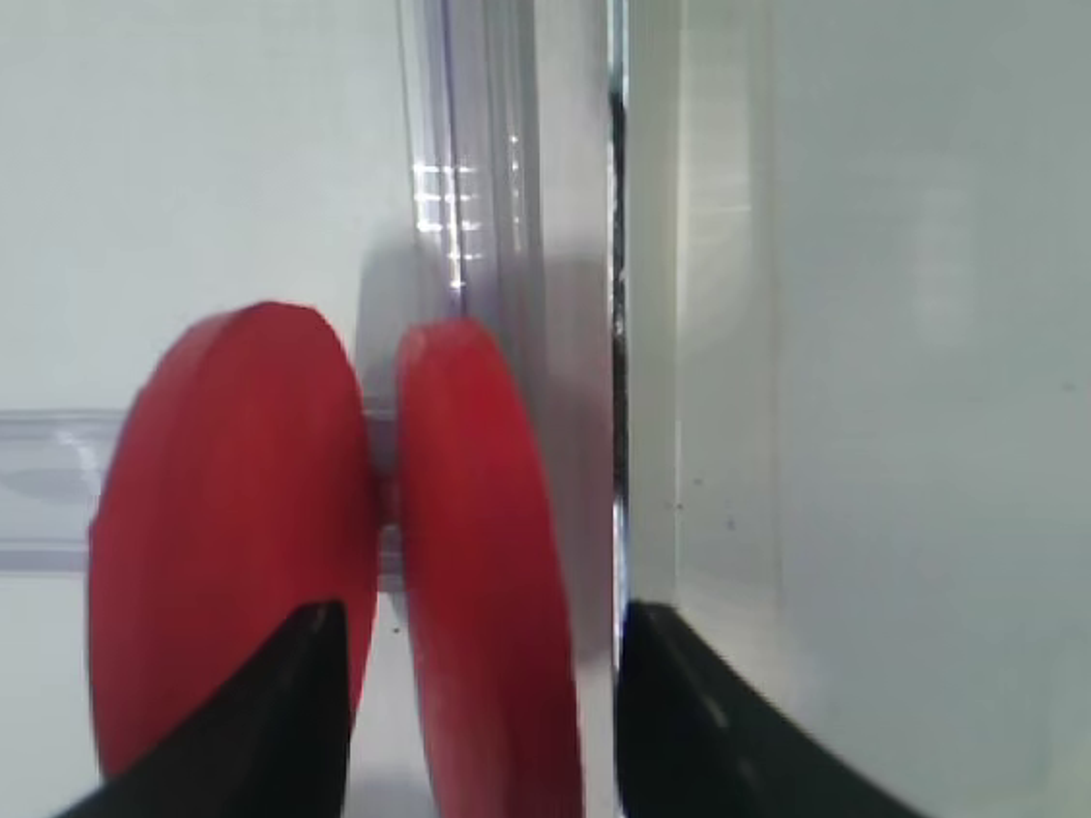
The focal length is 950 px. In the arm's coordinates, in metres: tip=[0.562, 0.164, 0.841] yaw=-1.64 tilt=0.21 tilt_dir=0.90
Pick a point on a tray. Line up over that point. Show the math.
Tray: pixel (405, 751)
Spot straight below the gripper: (482, 640)
Error right in the image ≈ -0.027 m
Error up in the image ≈ -0.060 m
Image right, in the arm's axes = (cos(yaw), sin(yaw)) = (cos(-1.64), sin(-1.64)) = (-0.069, -0.998)
Image up, in the arm's axes = (-sin(yaw), cos(yaw)) = (0.998, -0.069)
Move = error right · image right + error up · image up = -0.027 · (-0.069, -0.998) + (-0.060) · (0.998, -0.069) = (-0.058, 0.031) m
Goal = tip + move = (0.562, 0.164) + (-0.058, 0.031) = (0.504, 0.195) m
Length of the move = √((-0.058)² + 0.031²) = 0.066 m
Already lined up (within 0.02 m)? 0.066 ≥ 0.02, so no
